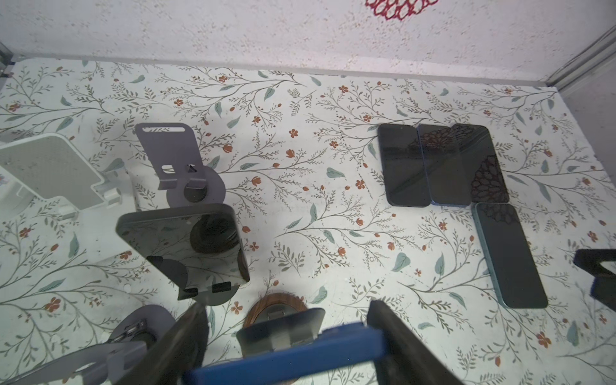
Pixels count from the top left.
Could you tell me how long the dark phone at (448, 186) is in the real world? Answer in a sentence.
The object referred to as the dark phone at (448, 186) is roughly 14.3 cm long.
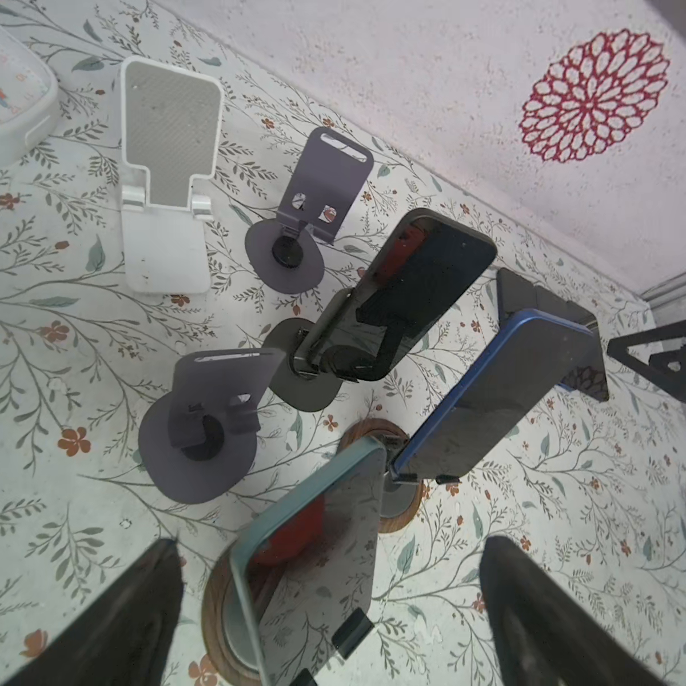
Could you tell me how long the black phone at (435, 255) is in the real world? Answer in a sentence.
The object referred to as the black phone at (435, 255) is roughly 14.1 cm long.
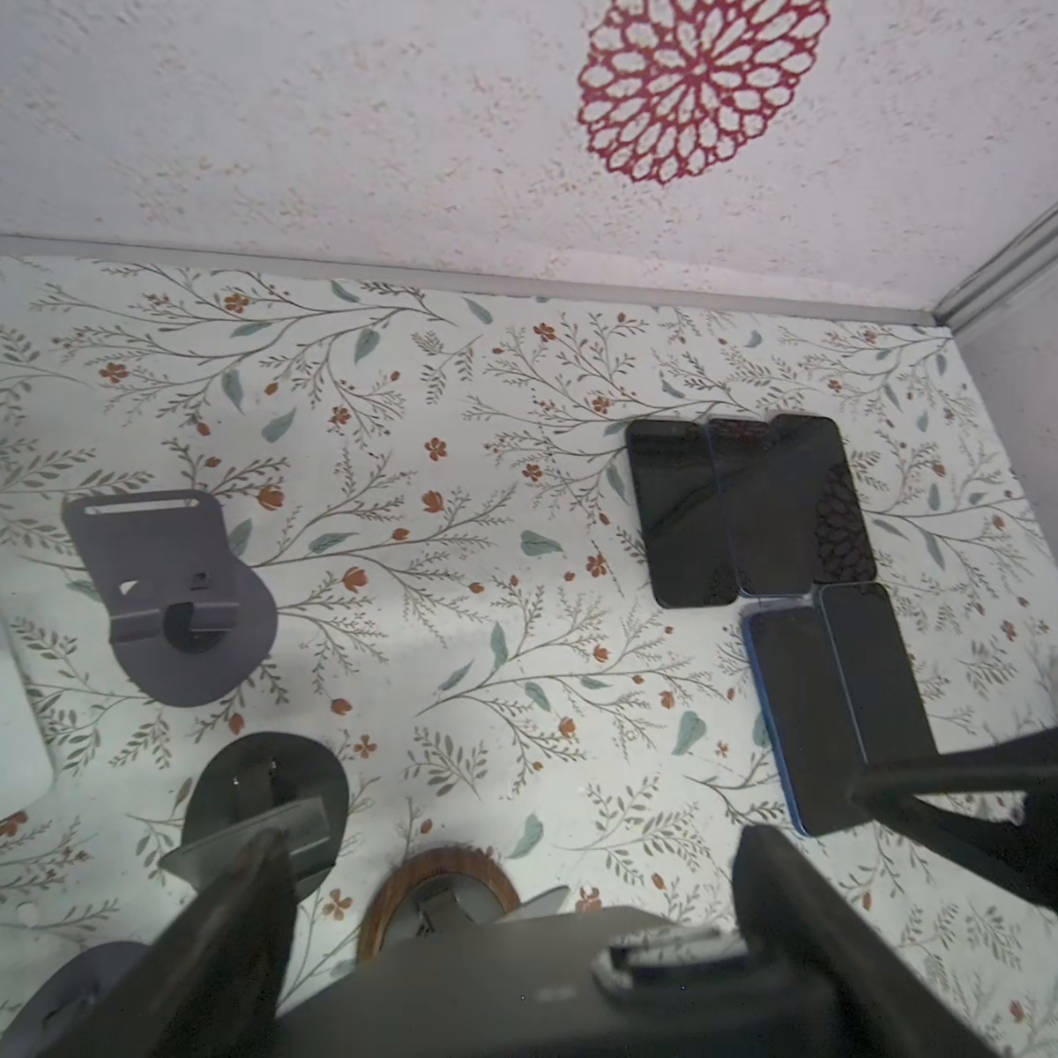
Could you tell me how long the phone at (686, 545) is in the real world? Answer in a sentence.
The object referred to as the phone at (686, 545) is roughly 14.1 cm long.
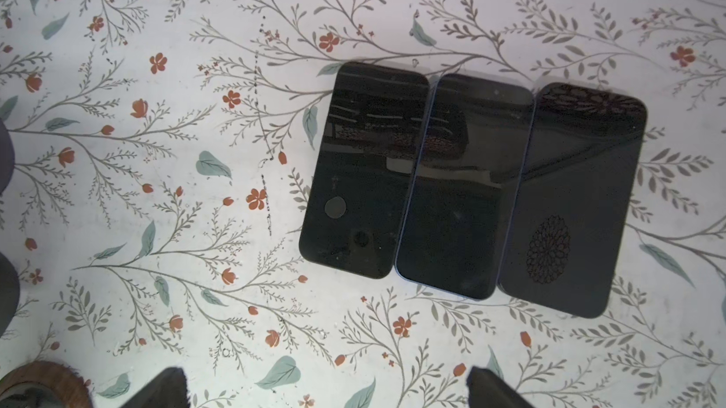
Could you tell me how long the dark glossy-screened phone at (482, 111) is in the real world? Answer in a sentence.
The object referred to as the dark glossy-screened phone at (482, 111) is roughly 14.8 cm long.
